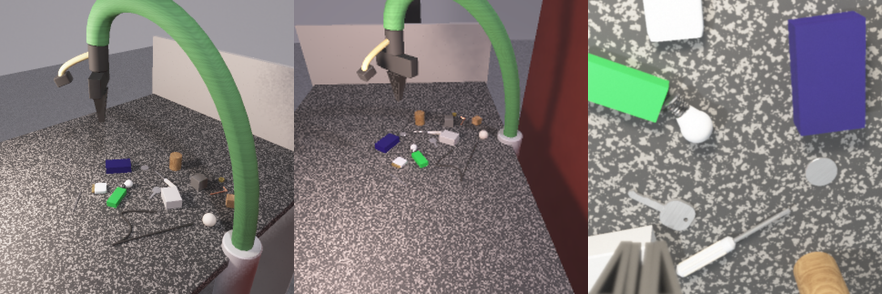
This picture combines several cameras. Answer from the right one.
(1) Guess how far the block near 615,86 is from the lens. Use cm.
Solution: Approx. 32.4 cm.
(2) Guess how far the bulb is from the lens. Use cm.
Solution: Approx. 33.0 cm.
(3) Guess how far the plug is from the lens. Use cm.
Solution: Approx. 30.7 cm.
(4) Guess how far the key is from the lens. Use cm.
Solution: Approx. 37.8 cm.
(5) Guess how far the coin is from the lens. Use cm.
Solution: Approx. 36.9 cm.
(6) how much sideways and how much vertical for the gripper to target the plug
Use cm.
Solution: 0.2 cm right, 2.0 cm up.
